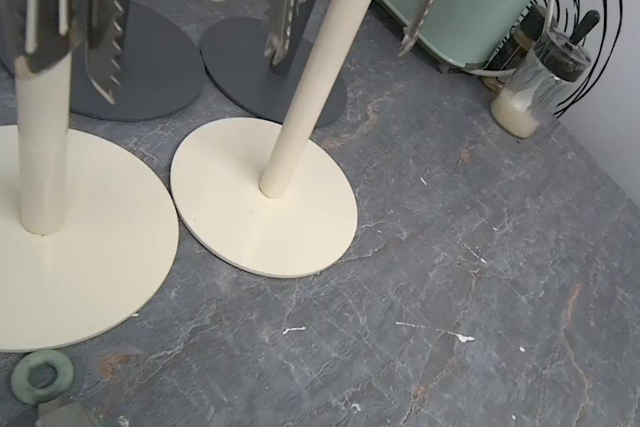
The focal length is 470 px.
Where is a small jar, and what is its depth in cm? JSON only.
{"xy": [555, 62], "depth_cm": 52.7}
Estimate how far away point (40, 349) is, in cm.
22.6
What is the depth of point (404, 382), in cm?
31.1
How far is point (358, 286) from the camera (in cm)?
34.0
